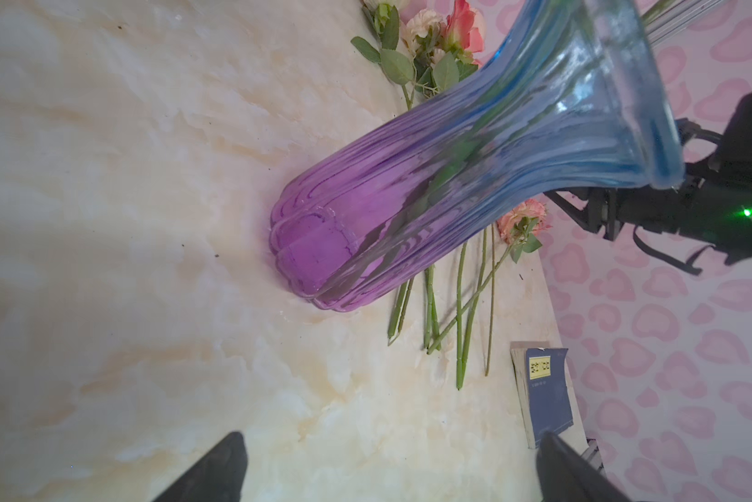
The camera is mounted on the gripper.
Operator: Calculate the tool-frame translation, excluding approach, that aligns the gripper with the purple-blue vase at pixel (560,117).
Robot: 0.064m right / 0.085m up
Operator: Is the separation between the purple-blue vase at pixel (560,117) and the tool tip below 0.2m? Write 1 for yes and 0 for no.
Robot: 1
